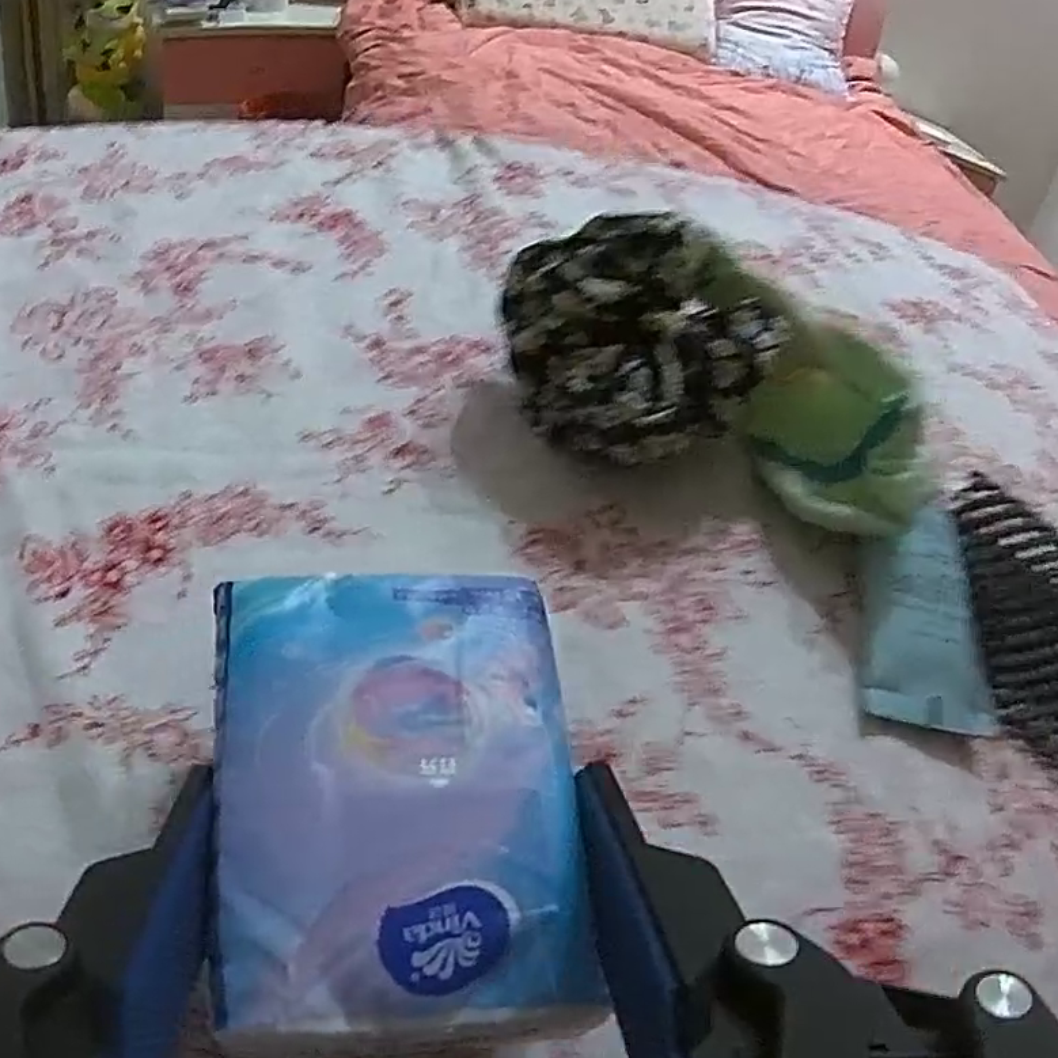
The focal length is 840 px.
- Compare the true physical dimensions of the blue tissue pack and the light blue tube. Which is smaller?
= light blue tube
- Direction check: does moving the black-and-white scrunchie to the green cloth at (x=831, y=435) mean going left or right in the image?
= right
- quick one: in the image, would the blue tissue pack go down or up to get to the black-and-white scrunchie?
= up
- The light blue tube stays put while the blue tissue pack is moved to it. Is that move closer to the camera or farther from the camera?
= farther
